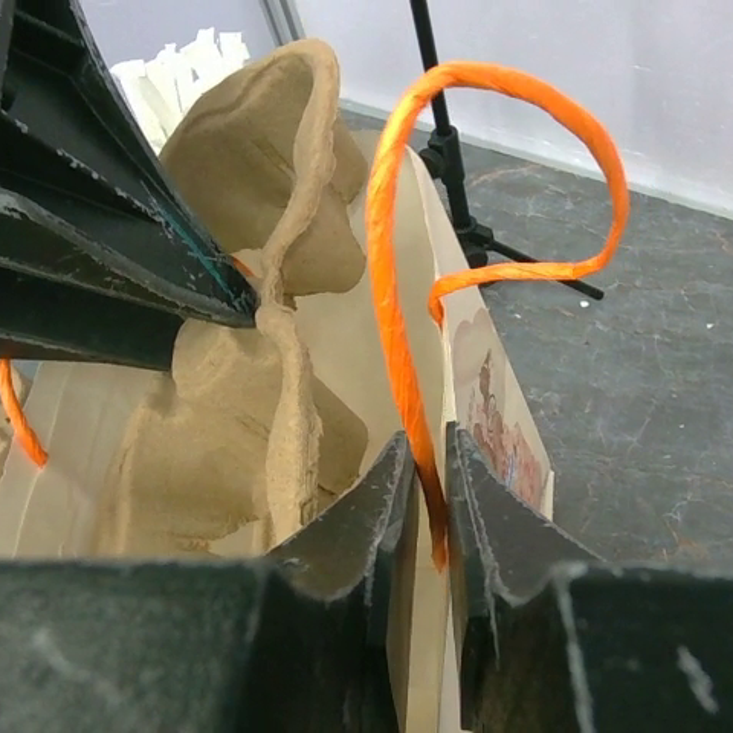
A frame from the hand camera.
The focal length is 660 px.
- How far to go forward till I'm level with the small black tripod?
1) 32 centimetres
2) 13 centimetres
3) 21 centimetres
- 1
